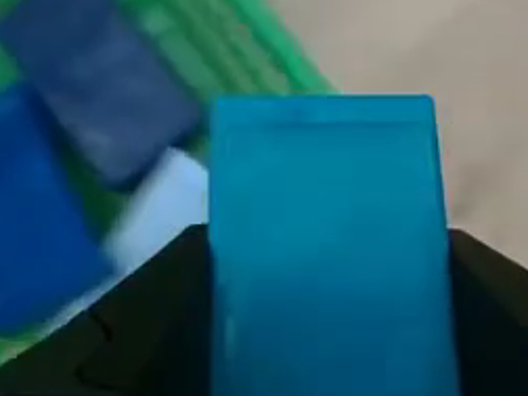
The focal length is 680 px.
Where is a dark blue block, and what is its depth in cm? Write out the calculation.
Position in the image: (122, 107)
Edge pixels: (50, 112), (144, 38)
Apparent size = sqrt((144 - 50)^2 + (112 - 38)^2) = 120 px
Physical size: about 3.3 cm
Depth = focal length * physical size / apparent size = 680 * 3.3 / 120 = 18.7 cm
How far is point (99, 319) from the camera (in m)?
0.073
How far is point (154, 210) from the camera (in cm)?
17.8
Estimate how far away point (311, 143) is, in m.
0.099
